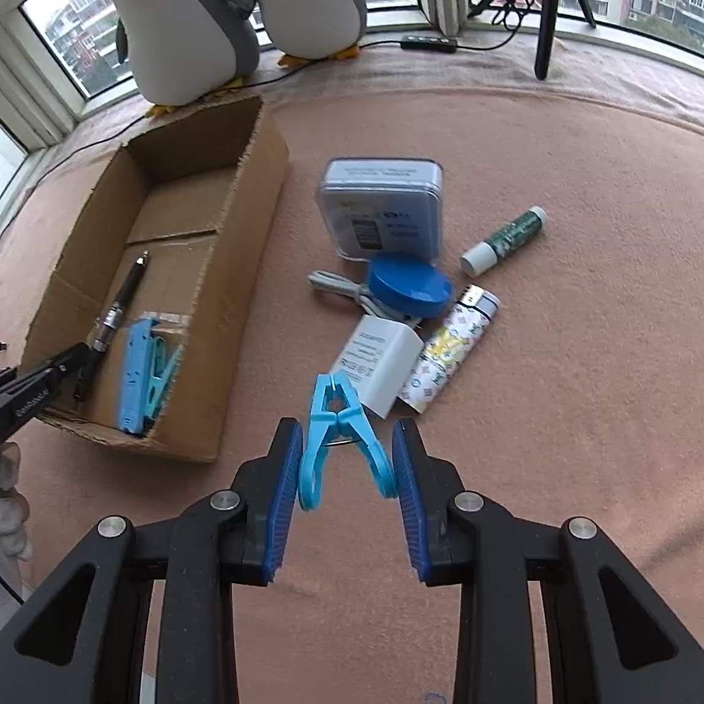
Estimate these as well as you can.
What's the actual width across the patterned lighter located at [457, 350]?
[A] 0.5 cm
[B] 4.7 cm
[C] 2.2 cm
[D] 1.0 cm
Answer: C
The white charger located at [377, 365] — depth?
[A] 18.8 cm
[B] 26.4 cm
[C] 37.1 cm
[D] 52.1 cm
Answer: A
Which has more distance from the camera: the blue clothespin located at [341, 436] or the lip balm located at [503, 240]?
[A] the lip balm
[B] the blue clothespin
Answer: A
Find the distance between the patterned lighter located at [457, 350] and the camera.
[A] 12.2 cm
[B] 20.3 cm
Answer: B
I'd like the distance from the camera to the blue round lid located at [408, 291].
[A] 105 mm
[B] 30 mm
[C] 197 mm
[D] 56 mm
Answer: C
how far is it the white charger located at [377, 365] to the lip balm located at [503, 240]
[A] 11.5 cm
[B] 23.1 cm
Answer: A
